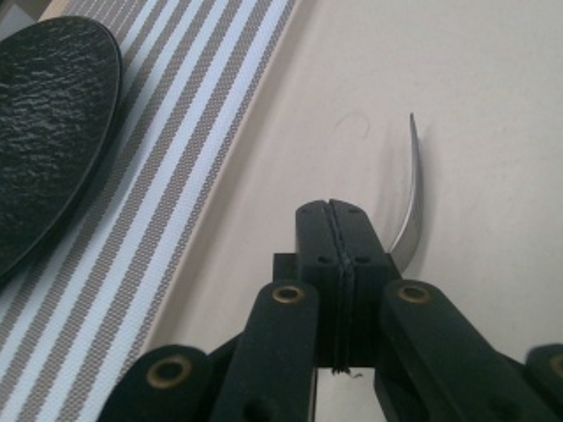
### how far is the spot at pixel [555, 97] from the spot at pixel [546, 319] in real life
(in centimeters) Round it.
8 centimeters.

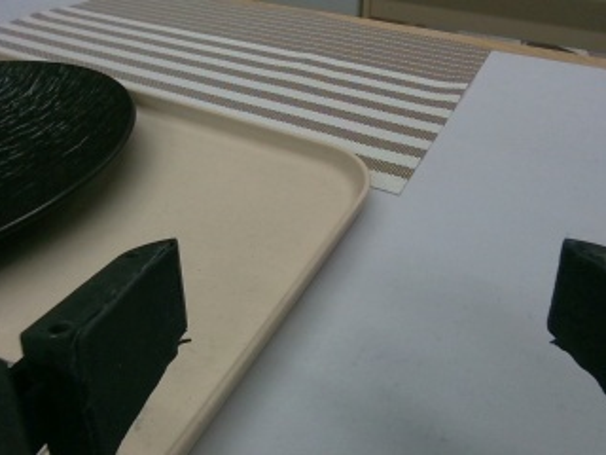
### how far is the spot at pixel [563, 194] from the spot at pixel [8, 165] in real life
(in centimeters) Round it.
29 centimeters.

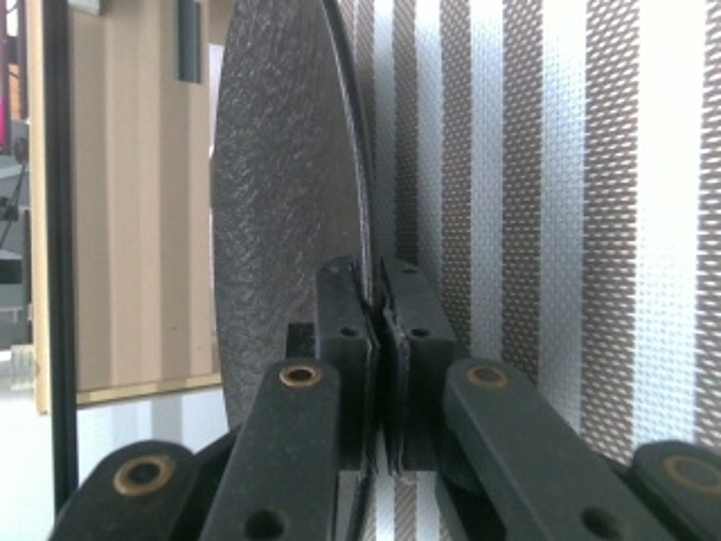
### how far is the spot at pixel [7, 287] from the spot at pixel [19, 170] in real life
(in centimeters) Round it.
38 centimeters.

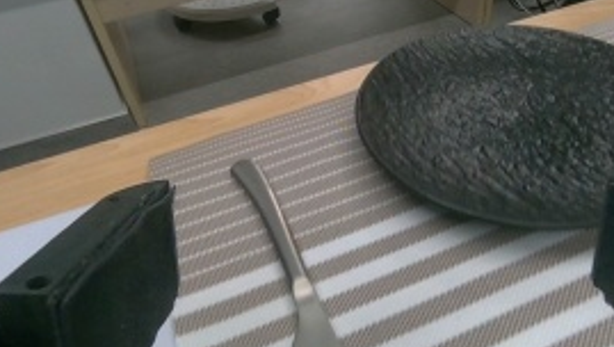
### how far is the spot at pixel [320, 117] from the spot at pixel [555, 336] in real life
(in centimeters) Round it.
22 centimeters.

